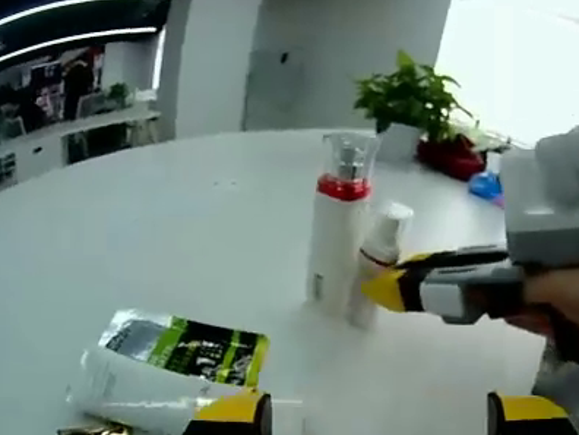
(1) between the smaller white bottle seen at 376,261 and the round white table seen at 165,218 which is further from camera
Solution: The round white table.
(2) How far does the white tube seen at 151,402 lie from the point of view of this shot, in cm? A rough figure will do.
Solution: Around 16 cm.
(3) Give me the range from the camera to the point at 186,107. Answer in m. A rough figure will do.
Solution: Around 2.54 m.
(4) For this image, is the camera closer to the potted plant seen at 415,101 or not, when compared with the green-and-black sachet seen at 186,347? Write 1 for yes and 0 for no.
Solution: 0
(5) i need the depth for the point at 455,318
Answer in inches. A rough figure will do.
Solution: Around 6 in.
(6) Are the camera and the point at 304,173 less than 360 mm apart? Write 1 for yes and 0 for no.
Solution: 0
